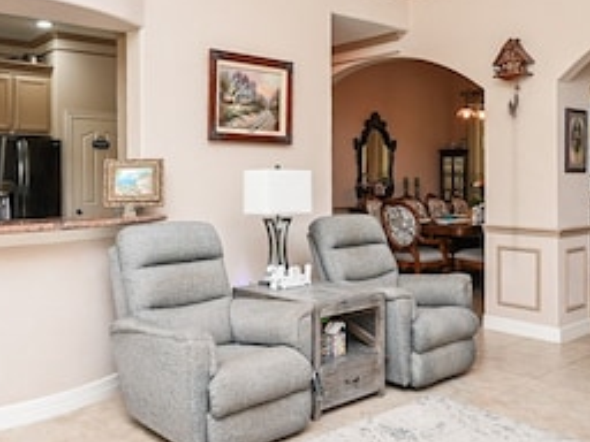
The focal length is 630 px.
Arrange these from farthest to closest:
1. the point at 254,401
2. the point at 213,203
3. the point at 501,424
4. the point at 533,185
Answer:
the point at 533,185, the point at 213,203, the point at 501,424, the point at 254,401

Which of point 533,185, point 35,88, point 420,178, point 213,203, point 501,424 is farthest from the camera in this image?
point 420,178

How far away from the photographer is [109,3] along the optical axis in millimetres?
3529

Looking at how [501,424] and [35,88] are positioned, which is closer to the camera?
[501,424]

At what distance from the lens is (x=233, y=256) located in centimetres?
446

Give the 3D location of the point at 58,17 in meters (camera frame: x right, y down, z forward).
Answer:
(-1.43, -1.23, 3.56)

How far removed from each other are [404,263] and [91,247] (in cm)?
393

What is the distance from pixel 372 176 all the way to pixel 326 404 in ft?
17.2

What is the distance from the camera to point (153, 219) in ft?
12.9

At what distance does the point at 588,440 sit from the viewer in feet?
10.9

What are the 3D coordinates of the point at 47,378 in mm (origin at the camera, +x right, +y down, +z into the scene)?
(-1393, 870, 3424)

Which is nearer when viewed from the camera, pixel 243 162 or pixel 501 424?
pixel 501 424

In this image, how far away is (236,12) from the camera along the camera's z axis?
14.5 feet

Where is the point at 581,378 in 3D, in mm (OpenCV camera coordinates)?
(1796, 989, 4305)

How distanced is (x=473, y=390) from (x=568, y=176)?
214cm

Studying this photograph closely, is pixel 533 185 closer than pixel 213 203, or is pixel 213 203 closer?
pixel 213 203

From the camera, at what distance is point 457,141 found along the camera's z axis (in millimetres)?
9716

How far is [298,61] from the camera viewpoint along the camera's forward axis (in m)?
4.87

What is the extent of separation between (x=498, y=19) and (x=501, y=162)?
3.85ft

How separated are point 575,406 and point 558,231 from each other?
1.69 m

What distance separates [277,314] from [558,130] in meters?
2.95

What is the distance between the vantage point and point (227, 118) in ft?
14.3

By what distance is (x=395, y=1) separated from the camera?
571cm
